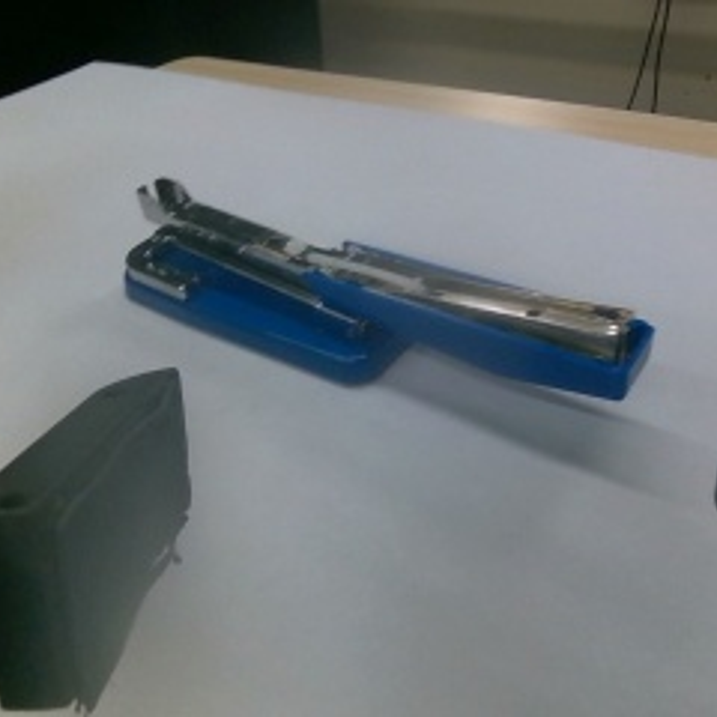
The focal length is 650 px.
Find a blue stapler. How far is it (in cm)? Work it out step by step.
Position in the image: (330, 306)
Opposite edges: (362, 381), (398, 254)
Apparent size = √((398 − 362)² + (381 − 254)²) = 132 px
Physical size ≈ 4.5 cm
Distance from the camera = focal length × physical size / apparent size = 650 × 4.5 / 132 = 22.2 cm
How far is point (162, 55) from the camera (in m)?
1.001
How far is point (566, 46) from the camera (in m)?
1.315
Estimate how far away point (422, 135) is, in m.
0.384
